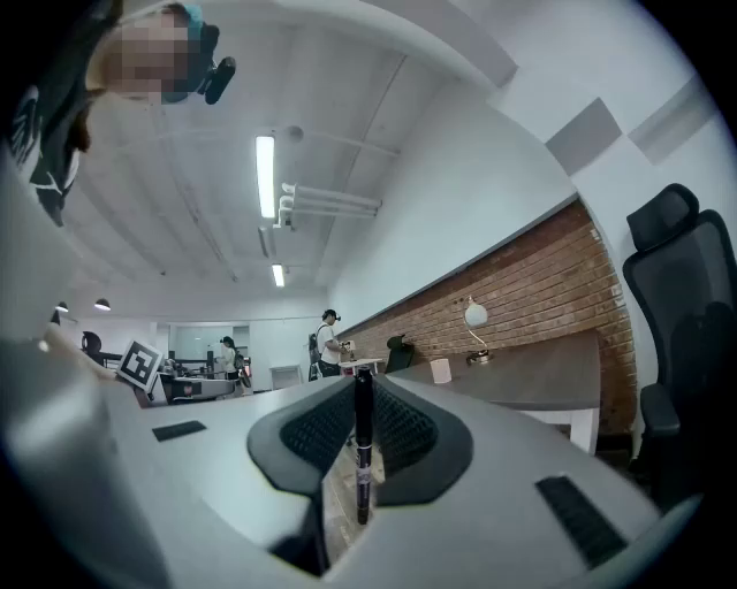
less depth (point (461,329) vs point (314,145)) ... Point (461,329).
distance between point (334,245) and point (314,145) ... 207 centimeters.
3D dist point (407,285) to point (506,266) ... 101 centimeters.
